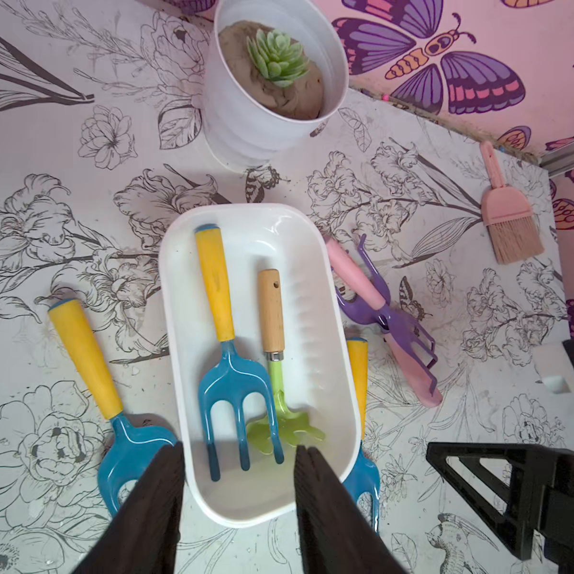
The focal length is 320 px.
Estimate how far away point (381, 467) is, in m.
0.372
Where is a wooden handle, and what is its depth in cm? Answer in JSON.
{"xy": [268, 278], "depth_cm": 33.3}
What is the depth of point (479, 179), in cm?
51.8
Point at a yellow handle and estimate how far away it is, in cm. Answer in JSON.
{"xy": [67, 315], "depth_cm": 26.8}
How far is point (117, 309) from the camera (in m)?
0.304
